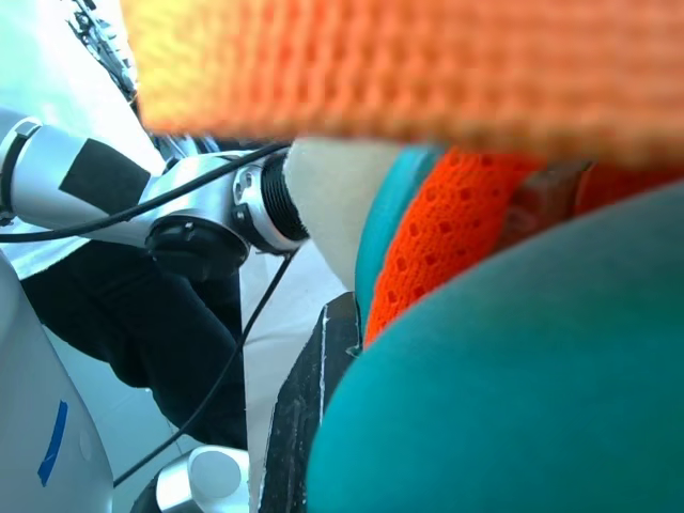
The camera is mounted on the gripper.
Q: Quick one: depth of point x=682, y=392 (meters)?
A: Around 0.044 meters
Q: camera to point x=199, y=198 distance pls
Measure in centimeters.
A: Around 25.2 centimeters
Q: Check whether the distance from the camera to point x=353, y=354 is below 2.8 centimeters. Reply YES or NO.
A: NO
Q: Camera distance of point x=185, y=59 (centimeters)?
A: Around 6.2 centimeters
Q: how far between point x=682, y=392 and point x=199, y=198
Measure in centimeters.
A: Around 24.4 centimeters
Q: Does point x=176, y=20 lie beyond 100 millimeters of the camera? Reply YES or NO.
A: NO
